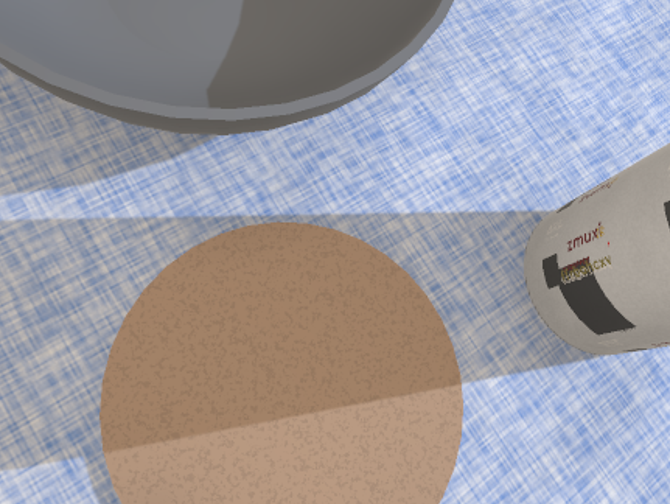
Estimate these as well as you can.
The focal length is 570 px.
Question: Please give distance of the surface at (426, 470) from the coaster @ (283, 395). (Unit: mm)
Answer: Around 47 mm.

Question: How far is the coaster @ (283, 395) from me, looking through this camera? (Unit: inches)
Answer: It's about 6.4 in away.

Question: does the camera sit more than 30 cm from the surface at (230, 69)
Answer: no

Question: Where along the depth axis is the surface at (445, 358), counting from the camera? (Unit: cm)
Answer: Roughly 17.6 cm from the viewpoint.

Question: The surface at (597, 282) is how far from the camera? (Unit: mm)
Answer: Estimated at 158 mm.

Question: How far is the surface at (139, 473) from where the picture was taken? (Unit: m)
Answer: Approximately 0.147 m.

